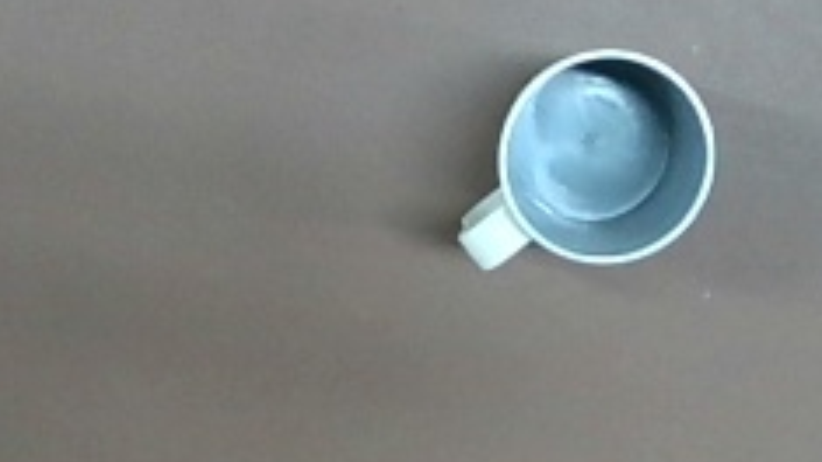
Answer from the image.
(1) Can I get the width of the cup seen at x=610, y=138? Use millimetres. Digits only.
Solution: 91
